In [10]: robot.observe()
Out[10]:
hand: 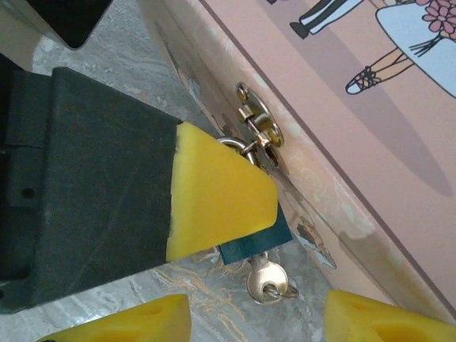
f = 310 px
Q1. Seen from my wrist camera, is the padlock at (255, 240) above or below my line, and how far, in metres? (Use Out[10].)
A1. Up 0.014 meters.

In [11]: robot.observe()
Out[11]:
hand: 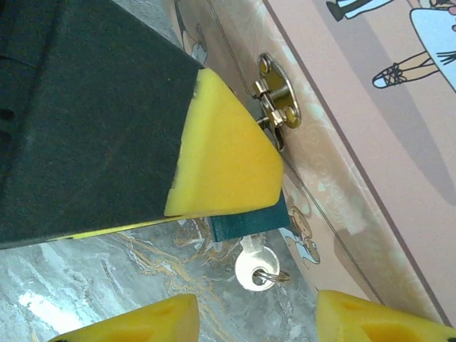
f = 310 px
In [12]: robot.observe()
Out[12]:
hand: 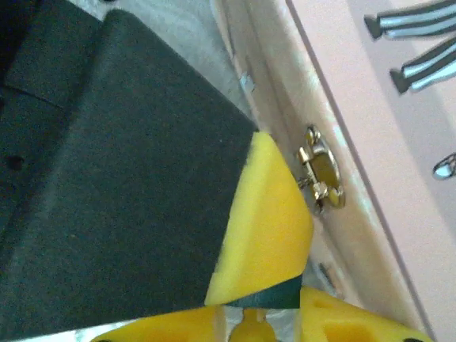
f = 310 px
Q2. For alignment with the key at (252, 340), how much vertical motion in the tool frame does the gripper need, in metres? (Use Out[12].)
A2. Down 0.012 meters.

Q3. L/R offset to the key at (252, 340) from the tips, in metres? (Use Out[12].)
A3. Left 0.002 meters.

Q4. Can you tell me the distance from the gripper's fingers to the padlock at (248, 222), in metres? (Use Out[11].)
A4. Roughly 0.026 meters.

